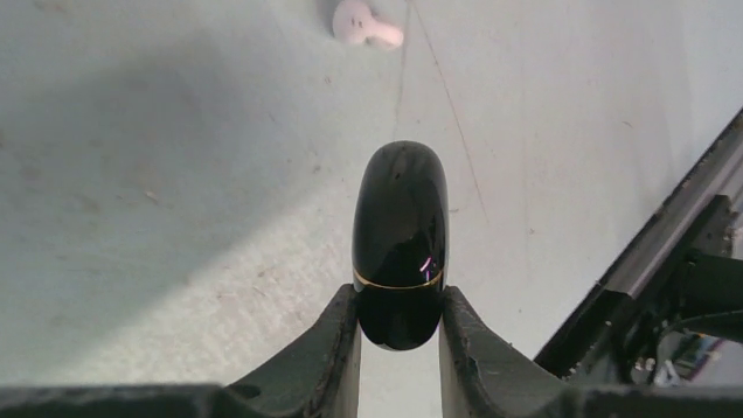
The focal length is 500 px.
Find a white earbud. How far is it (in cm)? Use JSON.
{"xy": [359, 28], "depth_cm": 17.7}
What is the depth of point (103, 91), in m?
0.142
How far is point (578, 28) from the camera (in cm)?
28.6
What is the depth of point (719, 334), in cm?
37.0
